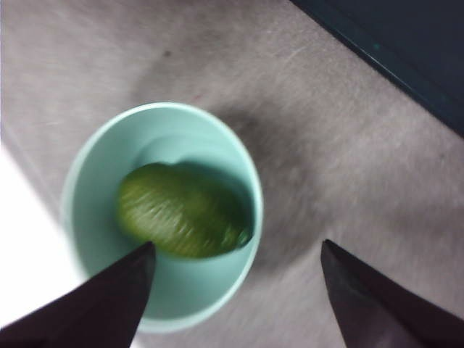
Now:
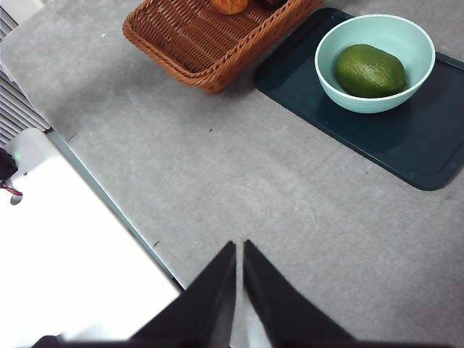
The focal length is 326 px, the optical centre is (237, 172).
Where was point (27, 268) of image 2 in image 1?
out of view
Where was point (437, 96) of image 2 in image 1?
out of view
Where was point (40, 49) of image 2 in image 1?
out of view
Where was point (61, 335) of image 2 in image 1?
out of view
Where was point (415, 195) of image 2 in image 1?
out of view
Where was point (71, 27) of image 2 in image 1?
out of view
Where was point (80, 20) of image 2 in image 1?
out of view
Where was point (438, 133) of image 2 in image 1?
out of view
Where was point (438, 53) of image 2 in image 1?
out of view
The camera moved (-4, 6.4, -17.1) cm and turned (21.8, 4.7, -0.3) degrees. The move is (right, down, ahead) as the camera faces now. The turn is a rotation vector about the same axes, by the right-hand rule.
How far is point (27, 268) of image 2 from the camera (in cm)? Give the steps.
Match in image 1: out of view, so can't triangulate
Depth ≈ 40.1 cm
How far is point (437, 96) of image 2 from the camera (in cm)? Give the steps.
Match in image 1: out of view, so can't triangulate
Depth ≈ 37.4 cm
